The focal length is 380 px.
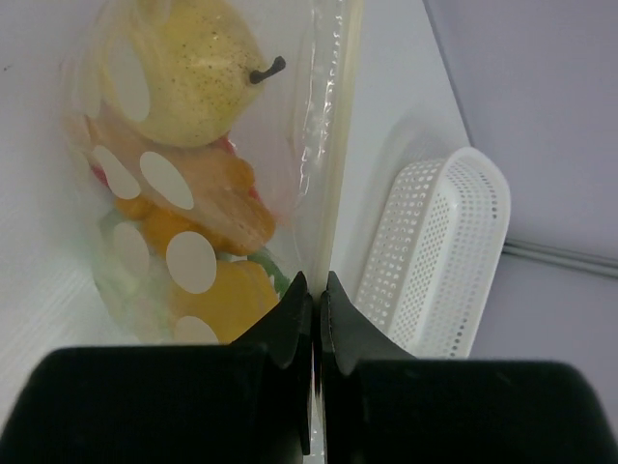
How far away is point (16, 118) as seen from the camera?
0.248 metres

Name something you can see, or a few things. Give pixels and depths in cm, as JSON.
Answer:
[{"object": "fake food", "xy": [199, 184], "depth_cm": 18.0}]

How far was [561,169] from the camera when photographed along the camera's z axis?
601 mm

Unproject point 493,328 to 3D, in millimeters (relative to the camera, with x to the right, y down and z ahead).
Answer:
(367, 195, 764)

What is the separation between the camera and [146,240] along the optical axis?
0.216m

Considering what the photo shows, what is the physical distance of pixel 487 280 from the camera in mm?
594

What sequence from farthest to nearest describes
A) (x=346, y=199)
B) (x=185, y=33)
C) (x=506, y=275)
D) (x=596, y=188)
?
(x=506, y=275), (x=596, y=188), (x=346, y=199), (x=185, y=33)

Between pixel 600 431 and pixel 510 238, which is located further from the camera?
pixel 510 238

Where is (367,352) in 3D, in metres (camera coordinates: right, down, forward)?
(0.011, 0.024, 0.076)

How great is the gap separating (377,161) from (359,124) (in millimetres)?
58

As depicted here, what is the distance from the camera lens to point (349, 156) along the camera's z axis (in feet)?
1.495

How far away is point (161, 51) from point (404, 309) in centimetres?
51.6

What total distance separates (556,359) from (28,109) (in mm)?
821

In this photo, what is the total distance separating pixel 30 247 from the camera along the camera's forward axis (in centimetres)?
26.7

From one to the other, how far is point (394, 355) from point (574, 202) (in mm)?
716

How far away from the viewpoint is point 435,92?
0.545 m

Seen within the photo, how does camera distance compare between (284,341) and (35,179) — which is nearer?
(284,341)

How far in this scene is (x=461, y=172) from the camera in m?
0.554
